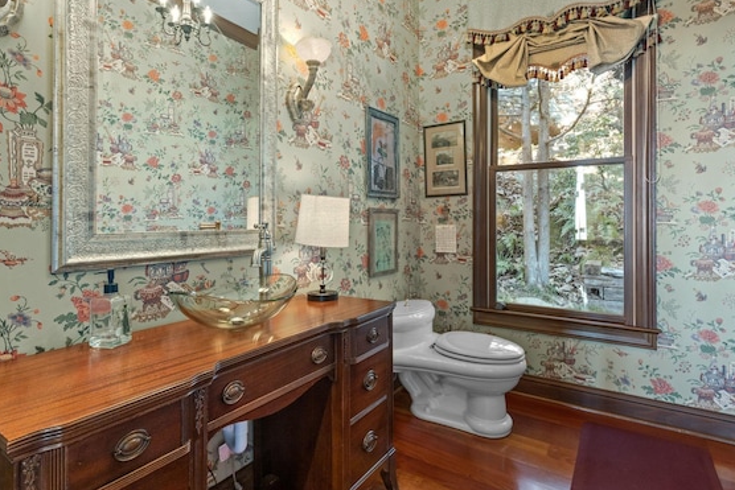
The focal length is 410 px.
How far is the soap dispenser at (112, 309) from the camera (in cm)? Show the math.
Opposite edges: (109, 269), (109, 349)
True size ≈ 22.7 cm
Size in pixels = 349 - 269 = 80 px
Distance from the camera = focal length · true size / size in pixels = 410 · 22.7 / 80 = 116.3 cm
